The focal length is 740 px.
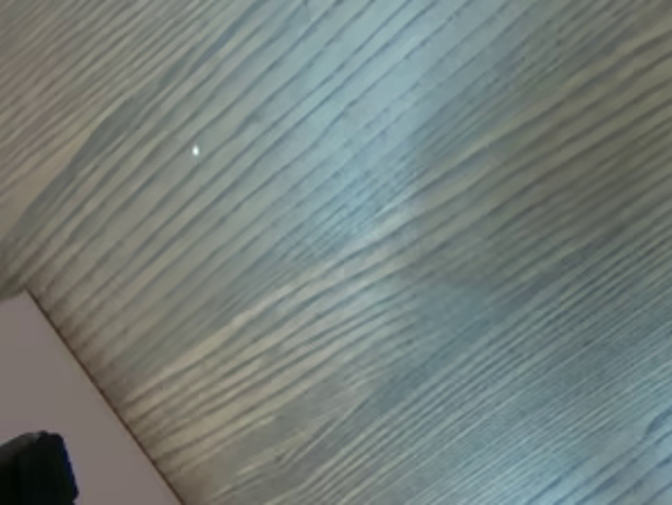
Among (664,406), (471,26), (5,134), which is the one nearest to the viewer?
(471,26)

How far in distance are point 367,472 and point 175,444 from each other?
0.105m

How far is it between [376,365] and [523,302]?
0.082 m

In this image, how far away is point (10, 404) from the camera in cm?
35.3

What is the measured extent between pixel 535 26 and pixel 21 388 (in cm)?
29.5

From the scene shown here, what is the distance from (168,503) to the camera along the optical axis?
409mm

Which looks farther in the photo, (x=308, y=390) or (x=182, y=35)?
(x=308, y=390)

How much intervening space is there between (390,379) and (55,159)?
0.205 meters

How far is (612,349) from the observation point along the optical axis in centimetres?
35.8

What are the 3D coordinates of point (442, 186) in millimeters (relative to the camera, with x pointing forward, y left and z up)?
(356, -53, 32)

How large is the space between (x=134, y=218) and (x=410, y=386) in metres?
0.166

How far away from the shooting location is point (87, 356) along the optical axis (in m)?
0.410

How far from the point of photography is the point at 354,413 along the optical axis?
390 millimetres

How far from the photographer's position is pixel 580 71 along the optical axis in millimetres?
331

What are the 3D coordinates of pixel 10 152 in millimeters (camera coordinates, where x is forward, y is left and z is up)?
(392, 166, 52)

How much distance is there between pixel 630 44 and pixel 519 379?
17.3 cm

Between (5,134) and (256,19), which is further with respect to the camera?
(5,134)

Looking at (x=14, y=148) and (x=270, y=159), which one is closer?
(x=270, y=159)

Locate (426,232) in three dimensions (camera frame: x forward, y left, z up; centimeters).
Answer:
(36.2, -4.6, 1.0)

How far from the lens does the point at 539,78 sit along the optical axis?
335mm

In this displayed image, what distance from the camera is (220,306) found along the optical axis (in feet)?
1.280

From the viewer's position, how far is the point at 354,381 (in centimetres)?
38.6

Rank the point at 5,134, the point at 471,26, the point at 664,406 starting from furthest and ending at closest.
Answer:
the point at 5,134, the point at 664,406, the point at 471,26
